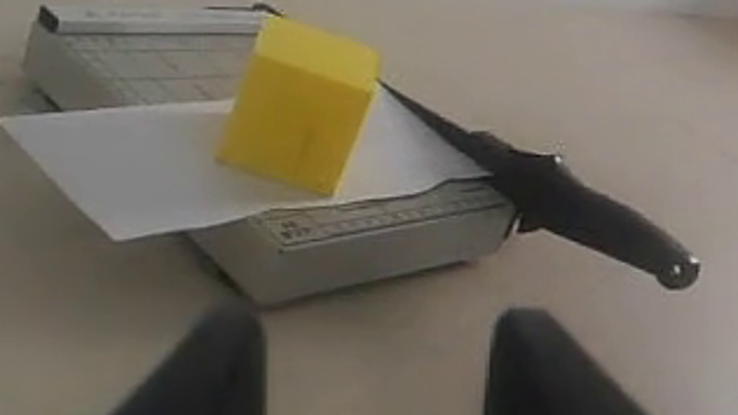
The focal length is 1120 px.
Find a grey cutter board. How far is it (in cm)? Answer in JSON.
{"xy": [92, 59], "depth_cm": 60.0}
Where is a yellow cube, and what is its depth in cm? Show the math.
Pixel: (310, 85)
Edge pixels: (276, 178), (327, 34)
Apparent size = √((327 − 276)² + (178 − 34)²) = 153 px
Physical size ≈ 7.6 cm
Depth = focal length × physical size ÷ apparent size = 1120 × 7.6 ÷ 153 = 55.6 cm
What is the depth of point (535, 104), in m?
0.89
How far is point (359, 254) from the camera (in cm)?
54.2
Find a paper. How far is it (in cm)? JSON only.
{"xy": [139, 167], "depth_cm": 51.7}
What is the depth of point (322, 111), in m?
0.54
